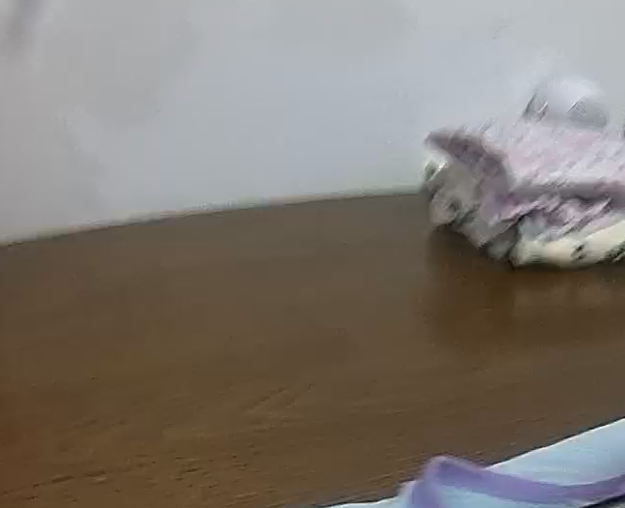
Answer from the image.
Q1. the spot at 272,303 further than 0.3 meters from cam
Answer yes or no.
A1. yes

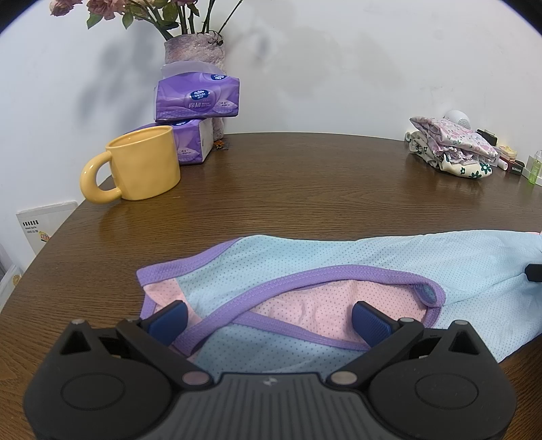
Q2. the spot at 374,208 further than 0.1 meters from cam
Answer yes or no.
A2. yes

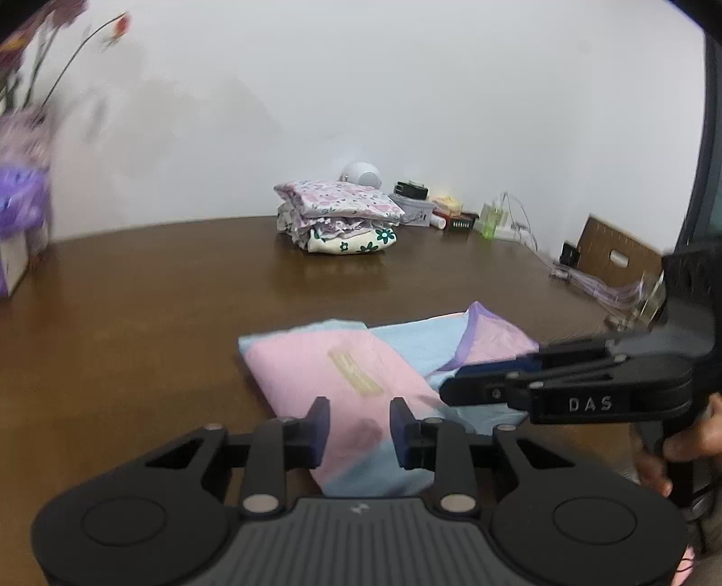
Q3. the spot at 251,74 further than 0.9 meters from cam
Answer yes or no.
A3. no

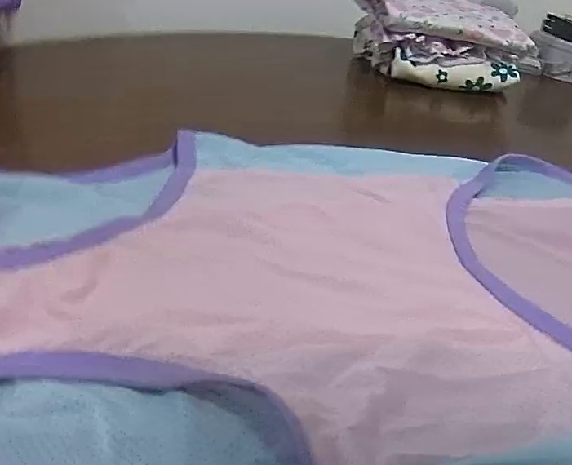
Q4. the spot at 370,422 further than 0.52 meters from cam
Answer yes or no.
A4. no

